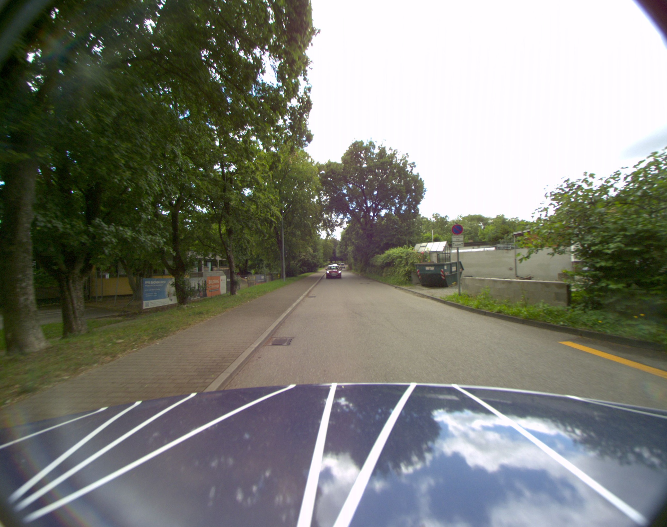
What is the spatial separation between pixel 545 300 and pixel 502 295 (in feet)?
3.90

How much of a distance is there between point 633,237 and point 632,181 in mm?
1610

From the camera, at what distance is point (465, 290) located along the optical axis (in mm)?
9223

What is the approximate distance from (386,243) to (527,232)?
2525 centimetres

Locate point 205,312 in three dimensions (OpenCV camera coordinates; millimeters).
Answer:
(-4255, 1507, 7695)

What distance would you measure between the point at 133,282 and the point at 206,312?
38.6 ft

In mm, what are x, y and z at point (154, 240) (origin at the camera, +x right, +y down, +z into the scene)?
(-5261, -740, 6828)

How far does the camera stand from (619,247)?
4514 millimetres

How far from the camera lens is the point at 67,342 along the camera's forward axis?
5326mm

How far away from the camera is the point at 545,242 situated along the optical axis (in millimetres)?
5438

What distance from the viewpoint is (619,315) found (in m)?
4.60

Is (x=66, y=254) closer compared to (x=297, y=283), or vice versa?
(x=66, y=254)

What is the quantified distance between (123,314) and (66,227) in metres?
10.6

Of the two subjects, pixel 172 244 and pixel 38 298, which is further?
pixel 38 298

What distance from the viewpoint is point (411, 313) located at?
7.93 m

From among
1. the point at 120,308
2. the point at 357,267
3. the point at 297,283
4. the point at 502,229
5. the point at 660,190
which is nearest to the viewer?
the point at 660,190

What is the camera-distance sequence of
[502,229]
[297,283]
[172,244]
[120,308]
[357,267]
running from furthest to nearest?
[357,267], [502,229], [297,283], [120,308], [172,244]

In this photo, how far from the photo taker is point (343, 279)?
90.6ft

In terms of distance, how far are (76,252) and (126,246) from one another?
0.94 metres

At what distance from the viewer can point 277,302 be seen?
33.2 ft

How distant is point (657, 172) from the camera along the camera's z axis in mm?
4728

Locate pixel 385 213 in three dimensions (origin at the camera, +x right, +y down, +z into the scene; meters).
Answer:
(9.45, -9.88, 43.76)

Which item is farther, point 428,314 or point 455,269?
point 455,269
